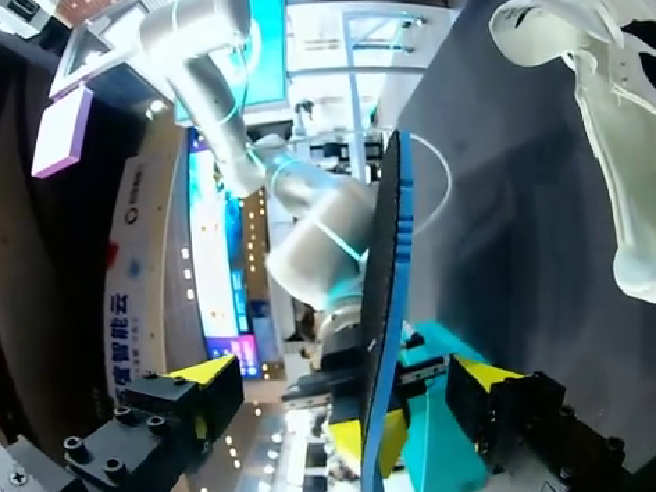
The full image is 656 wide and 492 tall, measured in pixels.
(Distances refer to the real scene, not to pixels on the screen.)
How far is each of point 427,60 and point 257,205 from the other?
4409 mm

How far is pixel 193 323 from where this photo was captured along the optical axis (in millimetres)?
6113

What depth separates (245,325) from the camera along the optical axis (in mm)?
6049

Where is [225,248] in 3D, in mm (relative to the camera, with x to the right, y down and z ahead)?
(-2149, 40, 5936)

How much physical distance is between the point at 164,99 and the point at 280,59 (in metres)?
3.630

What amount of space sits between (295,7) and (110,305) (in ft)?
18.828

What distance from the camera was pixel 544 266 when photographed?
29.7 centimetres

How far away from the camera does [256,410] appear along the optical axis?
600.2cm

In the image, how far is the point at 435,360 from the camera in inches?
8.45

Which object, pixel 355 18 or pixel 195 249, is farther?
pixel 195 249

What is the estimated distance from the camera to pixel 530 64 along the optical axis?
0.113 m

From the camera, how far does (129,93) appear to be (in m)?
3.424

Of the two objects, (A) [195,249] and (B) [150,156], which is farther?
(A) [195,249]

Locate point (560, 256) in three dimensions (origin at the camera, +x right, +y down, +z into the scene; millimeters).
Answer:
(270, 11, 264)

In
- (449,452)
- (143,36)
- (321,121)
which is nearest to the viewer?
(143,36)

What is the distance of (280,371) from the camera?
608.2 cm

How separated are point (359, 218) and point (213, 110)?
0.326 meters

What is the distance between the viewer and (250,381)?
6.092 meters

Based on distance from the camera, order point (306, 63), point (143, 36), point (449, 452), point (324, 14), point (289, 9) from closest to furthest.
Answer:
1. point (143, 36)
2. point (449, 452)
3. point (289, 9)
4. point (324, 14)
5. point (306, 63)

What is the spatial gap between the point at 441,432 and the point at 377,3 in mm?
2269

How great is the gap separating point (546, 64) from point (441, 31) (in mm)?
2236

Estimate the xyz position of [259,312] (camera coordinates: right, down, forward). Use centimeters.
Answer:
(-146.1, 138.5, 599.5)

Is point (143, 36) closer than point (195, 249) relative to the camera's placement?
Yes
